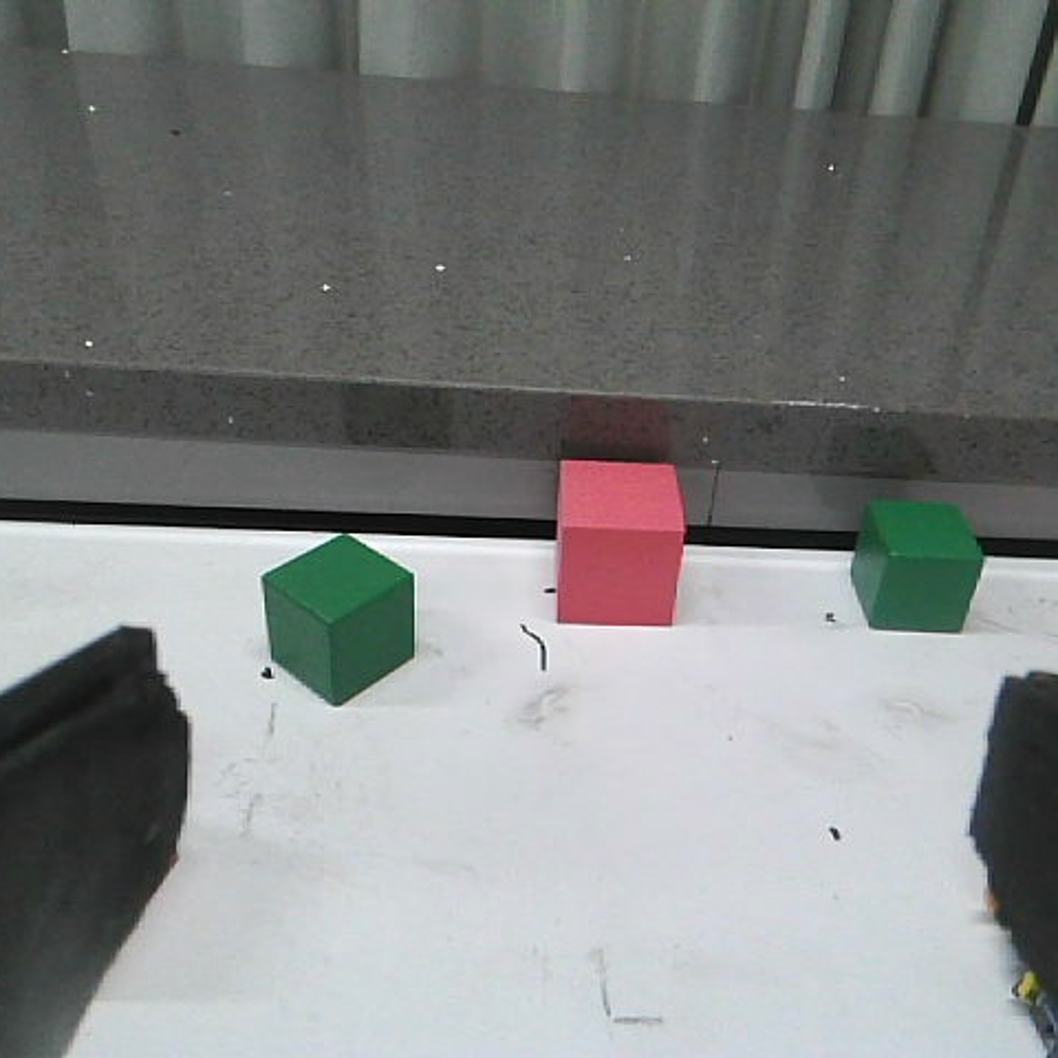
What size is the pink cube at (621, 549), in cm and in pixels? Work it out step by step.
Real size ≈ 8.1 cm
Edges: (621, 463), (621, 624)
Size in pixels = 624 - 463 = 161 px
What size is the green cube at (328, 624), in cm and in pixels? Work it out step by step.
Real size ≈ 7.3 cm
Edges: (273, 654), (413, 578)
Size in pixels = √((413 - 273)² + (654 - 578)²) = 159 px
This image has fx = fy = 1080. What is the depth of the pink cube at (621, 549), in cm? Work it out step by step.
Depth = focal length × real size / size in pixels = 1080 × 8.1 / 161 = 54.3 cm
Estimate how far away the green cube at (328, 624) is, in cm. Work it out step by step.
Depth = focal length × real size / size in pixels = 1080 × 7.3 / 159 = 49.6 cm
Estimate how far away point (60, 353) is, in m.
0.54
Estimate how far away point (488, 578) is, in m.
0.57
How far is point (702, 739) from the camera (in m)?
0.48
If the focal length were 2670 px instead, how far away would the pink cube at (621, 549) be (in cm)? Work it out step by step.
Depth = focal length × real size / size in pixels = 2670 × 8.1 / 161 = 134.3 cm
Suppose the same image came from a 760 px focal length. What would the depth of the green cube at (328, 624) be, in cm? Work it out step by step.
Depth = focal length × real size / size in pixels = 760 × 7.3 / 159 = 34.9 cm
